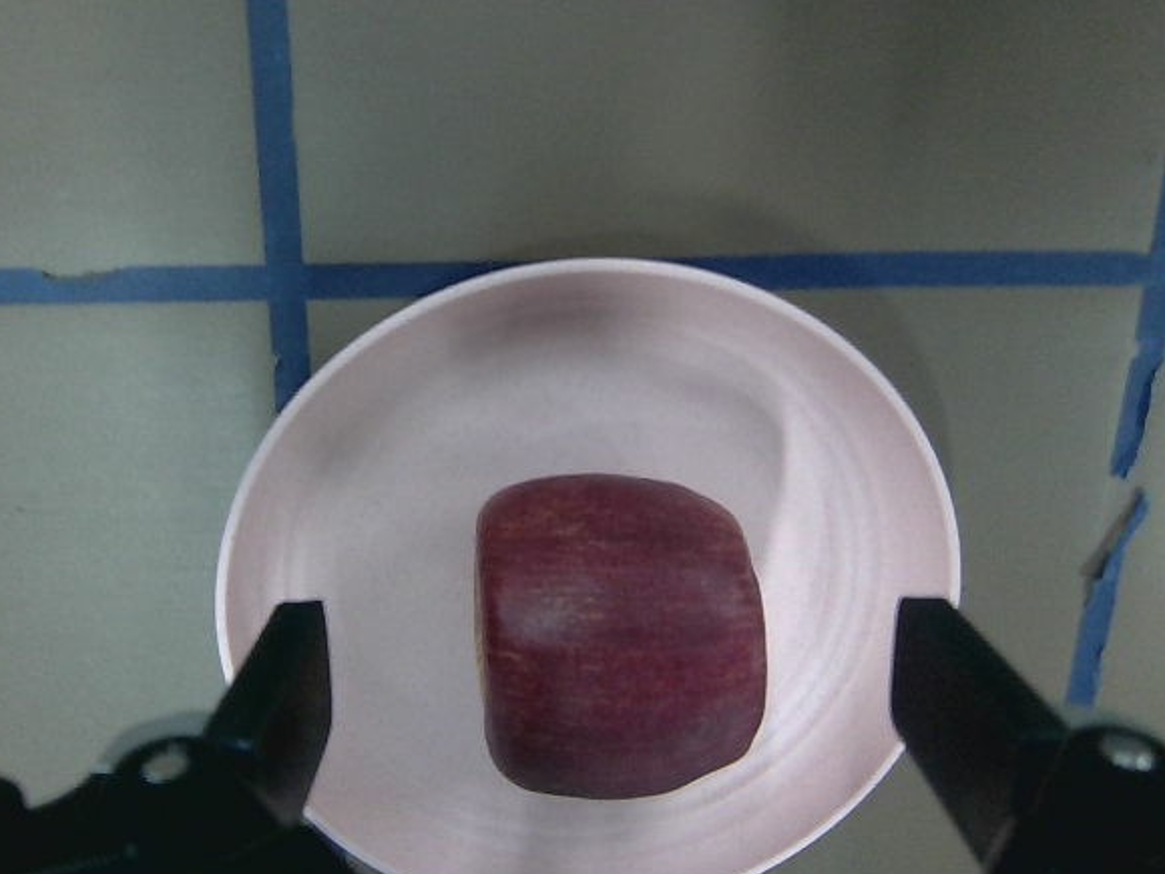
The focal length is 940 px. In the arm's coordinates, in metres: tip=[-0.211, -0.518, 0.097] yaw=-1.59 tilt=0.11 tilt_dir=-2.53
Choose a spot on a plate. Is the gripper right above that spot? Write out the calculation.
Plate: pixel (655, 370)
Spot straight below the gripper: (577, 483)
Offset right in the image ≈ 0.024 m
Offset up in the image ≈ 0.017 m
Image right, in the arm's axes = (cos(yaw), sin(yaw)) = (cos(-1.59), sin(-1.59)) = (-0.019, -1.000)
Image up, in the arm's axes = (-sin(yaw), cos(yaw)) = (1.000, -0.019)
Move = offset right * image right + offset up * image up = 0.024 * (-0.019, -1.000) + 0.017 * (1.000, -0.019) = (0.017, -0.024) m
Goal = tip + move = (-0.211, -0.518) + (0.017, -0.024) = (-0.194, -0.542) m
Distance to move = sqrt(0.017^2 + (-0.024)^2) = 0.029 m
Lined up (within 0.02 m)? 0.029 >= 0.02, so no
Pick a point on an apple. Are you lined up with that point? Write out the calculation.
Apple: pixel (619, 621)
Spot straight below the gripper: (577, 483)
Offset right in the image ≈ 0.006 m
Offset up in the image ≈ -0.019 m
Image right, in the arm's axes = (cos(yaw), sin(yaw)) = (cos(-1.59), sin(-1.59)) = (-0.019, -1.000)
Image up, in the arm's axes = (-sin(yaw), cos(yaw)) = (1.000, -0.019)
Move = offset right * image right + offset up * image up = 0.006 * (-0.019, -1.000) + (-0.019) * (1.000, -0.019) = (-0.019, -0.006) m
Goal = tip + move = (-0.211, -0.518) + (-0.019, -0.006) = (-0.230, -0.524) m
Distance to move = sqrt((-0.019)^2 + (-0.006)^2) = 0.01992 m
Lined up (within 0.02 m)? 0.01992 < 0.02, so yes
